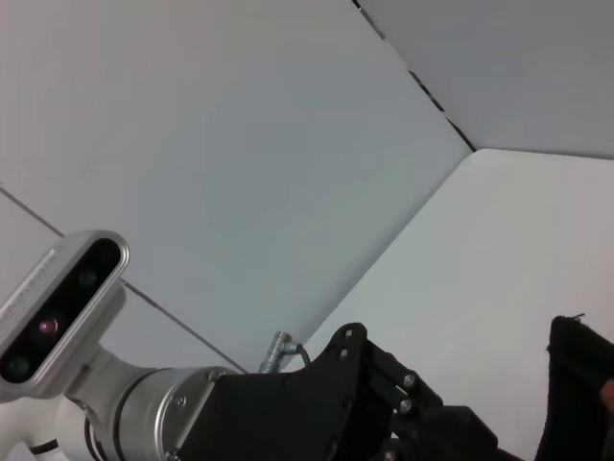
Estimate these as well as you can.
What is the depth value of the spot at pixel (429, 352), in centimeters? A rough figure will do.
It's 56cm away.

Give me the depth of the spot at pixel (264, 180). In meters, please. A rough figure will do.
Roughly 0.68m from the viewpoint.

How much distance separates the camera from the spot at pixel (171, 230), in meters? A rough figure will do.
I'd estimate 0.65m.

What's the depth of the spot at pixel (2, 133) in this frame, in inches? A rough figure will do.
Looks like 22in.

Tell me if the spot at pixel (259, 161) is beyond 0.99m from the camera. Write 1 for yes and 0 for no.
0

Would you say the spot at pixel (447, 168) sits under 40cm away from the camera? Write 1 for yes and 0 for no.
0

